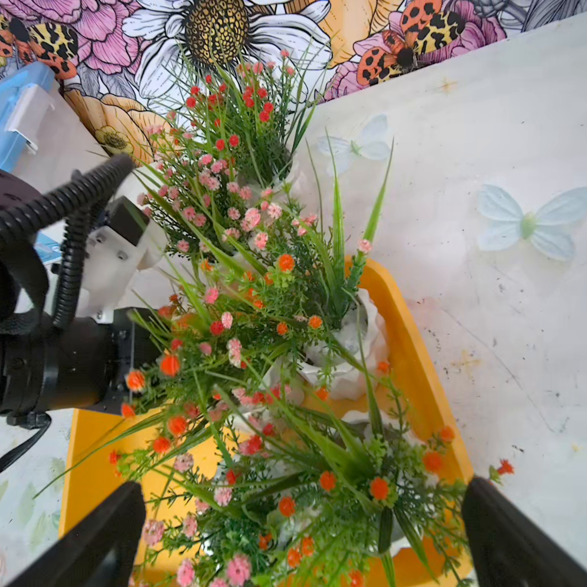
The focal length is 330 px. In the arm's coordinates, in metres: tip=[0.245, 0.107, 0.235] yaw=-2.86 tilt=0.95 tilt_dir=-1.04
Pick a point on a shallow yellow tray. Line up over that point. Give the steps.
Shallow yellow tray: at (94, 482)
Where the gripper would land: (351, 488)
Offset right in the picture ≈ -0.305 m
Offset up in the picture ≈ 0.000 m
Picture right, in the arm's axes = (cos(yaw), sin(yaw)) = (cos(-2.86), sin(-2.86)) = (-0.961, -0.278)
Picture up, in the arm's axes = (-sin(yaw), cos(yaw)) = (0.278, -0.961)
Move = offset right × picture right + offset up × picture up = -0.305 × (-0.961, -0.278) + 0.000 × (0.278, -0.961) = (0.293, 0.085) m
Goal = tip + move = (0.245, 0.107) + (0.293, 0.085) = (0.538, 0.192) m
Distance to move = √(0.293² + 0.085²) = 0.305 m
Lined up before moving (within 0.02 m)? 0.305 ≥ 0.02, so no
